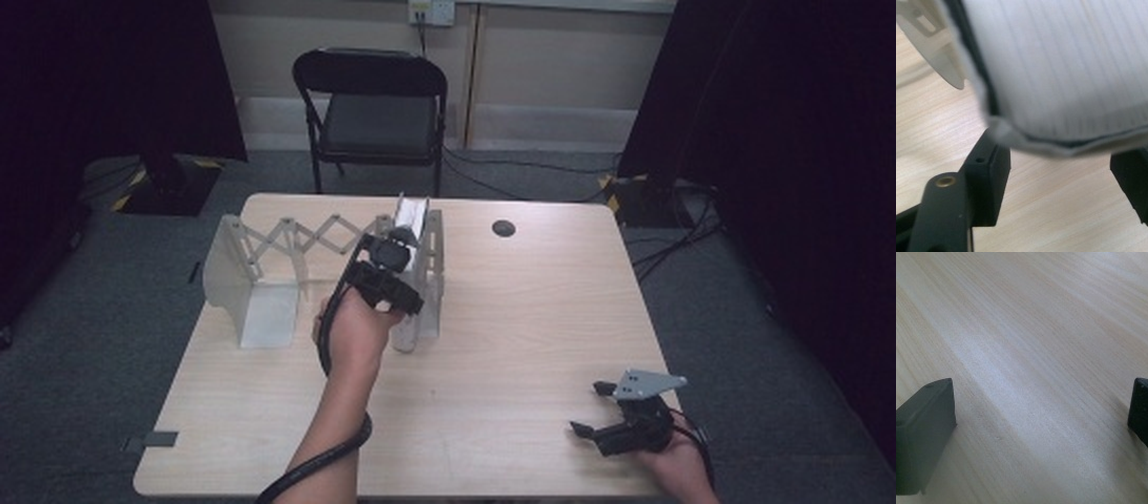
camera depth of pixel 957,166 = 0.244 meters
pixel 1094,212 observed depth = 0.225 meters
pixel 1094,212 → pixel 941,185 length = 0.197 meters
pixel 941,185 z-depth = 0.069 meters
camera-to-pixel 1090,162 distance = 0.231 meters
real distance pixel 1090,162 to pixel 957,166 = 0.139 meters
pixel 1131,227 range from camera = 0.220 meters
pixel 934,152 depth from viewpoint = 0.248 meters
